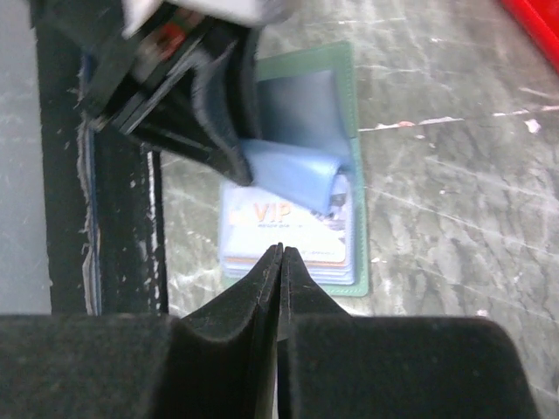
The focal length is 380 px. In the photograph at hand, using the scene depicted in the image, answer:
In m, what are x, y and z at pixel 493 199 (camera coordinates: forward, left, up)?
(0.214, -0.125, 0.006)

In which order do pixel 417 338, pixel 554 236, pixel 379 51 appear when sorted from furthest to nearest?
pixel 379 51 → pixel 554 236 → pixel 417 338

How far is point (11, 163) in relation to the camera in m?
0.36

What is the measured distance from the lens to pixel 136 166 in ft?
1.02

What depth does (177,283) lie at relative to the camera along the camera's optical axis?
0.30 metres

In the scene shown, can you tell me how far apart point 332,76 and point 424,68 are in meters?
0.06

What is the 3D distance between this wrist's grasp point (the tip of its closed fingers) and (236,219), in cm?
11.7

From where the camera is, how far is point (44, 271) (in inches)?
13.65

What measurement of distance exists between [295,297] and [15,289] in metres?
0.37

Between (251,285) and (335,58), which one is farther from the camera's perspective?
(335,58)

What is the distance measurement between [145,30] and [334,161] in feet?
0.40

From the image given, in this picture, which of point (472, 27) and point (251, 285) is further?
point (472, 27)

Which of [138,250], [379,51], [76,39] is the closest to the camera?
[76,39]

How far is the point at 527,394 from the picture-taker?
29 millimetres

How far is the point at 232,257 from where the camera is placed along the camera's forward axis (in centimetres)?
26.7

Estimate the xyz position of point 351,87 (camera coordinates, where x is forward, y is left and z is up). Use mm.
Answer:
(243, -47, 79)

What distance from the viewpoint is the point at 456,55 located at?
8.63 inches

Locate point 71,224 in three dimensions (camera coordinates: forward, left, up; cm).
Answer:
(33.2, 17.8, -1.3)

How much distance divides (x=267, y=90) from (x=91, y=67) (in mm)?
163

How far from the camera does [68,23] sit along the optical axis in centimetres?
16.2

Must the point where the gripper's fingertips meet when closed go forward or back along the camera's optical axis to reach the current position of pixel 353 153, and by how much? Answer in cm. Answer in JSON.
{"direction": "forward", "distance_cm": 9.4}

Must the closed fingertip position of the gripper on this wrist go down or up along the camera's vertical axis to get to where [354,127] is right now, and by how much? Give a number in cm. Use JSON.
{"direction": "up", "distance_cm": 7.1}

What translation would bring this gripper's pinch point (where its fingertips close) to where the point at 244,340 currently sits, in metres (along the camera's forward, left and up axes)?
(-0.095, 0.006, -0.001)

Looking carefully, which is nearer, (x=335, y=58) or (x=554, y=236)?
(x=554, y=236)

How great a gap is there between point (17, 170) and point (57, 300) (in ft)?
0.41

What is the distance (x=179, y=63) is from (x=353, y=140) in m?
0.13

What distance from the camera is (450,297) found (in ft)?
0.73
